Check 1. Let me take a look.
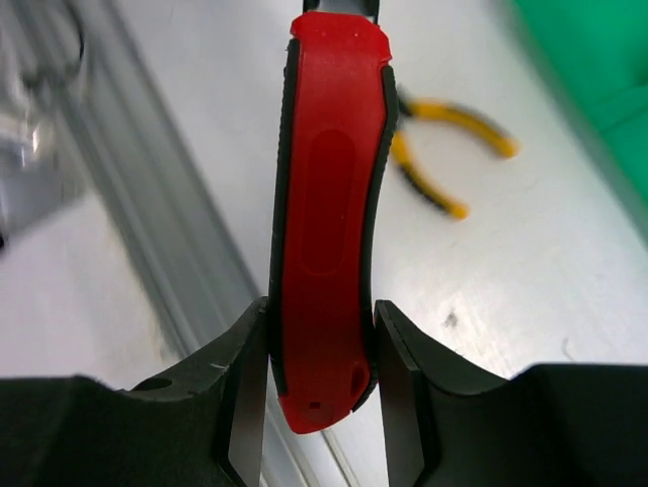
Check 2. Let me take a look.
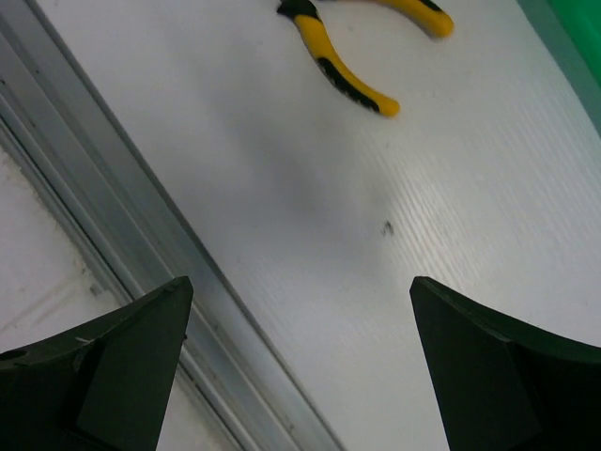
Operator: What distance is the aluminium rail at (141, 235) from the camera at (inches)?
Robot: 10.7 inches
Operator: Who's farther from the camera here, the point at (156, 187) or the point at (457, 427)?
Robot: The point at (156, 187)
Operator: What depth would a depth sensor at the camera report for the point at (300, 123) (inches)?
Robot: 9.4 inches
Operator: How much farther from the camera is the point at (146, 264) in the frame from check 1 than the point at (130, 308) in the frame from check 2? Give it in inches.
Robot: 8.4 inches
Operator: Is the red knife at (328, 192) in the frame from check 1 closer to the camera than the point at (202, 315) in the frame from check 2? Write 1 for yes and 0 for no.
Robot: 1
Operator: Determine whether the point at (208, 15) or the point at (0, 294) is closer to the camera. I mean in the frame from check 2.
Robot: The point at (208, 15)
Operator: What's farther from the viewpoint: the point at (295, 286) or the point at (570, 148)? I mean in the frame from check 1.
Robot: The point at (570, 148)
